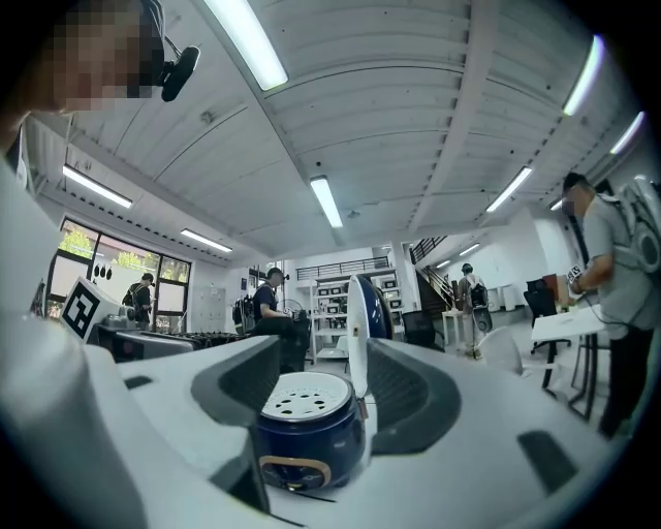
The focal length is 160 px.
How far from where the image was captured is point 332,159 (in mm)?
1675

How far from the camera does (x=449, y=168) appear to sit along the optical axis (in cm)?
150.1

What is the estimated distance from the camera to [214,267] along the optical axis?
4.086 m

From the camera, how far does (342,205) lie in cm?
254.9

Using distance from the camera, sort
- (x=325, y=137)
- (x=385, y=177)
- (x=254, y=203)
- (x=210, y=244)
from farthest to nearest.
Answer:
(x=210, y=244) → (x=254, y=203) → (x=385, y=177) → (x=325, y=137)

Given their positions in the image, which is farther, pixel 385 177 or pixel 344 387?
pixel 385 177

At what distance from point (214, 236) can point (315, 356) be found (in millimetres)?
3369

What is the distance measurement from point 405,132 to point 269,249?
372.8 centimetres

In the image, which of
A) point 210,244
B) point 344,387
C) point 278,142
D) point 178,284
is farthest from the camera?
point 178,284

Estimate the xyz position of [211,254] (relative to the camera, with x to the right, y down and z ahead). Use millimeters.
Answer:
(-3278, -246, 4006)

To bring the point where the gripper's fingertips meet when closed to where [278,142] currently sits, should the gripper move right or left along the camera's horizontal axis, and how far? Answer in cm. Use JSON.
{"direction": "left", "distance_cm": 39.9}

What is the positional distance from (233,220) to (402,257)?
11.820 feet

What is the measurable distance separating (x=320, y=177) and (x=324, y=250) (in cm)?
241.1

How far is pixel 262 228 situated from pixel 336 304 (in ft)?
7.181

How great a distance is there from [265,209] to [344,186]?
1.320 m

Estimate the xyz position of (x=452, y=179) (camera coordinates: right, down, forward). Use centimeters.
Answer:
(204.9, -132.4, 186.2)

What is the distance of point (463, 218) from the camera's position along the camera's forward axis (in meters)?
2.946

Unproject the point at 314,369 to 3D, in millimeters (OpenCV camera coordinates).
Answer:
(-161, 2012, 2612)

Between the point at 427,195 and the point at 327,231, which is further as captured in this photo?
the point at 327,231

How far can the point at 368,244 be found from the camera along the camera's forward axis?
3.691 metres

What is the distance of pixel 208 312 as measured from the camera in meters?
3.511

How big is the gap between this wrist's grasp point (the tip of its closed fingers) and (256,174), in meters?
2.177

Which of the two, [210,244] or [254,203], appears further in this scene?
[210,244]

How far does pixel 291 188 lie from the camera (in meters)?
2.063

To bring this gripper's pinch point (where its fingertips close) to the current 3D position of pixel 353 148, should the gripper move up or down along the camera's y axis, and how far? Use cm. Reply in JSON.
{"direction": "up", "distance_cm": 136.5}

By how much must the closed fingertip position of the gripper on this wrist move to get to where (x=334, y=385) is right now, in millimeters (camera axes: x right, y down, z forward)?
(31, 214, 180)

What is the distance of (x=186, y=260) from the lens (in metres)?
3.451
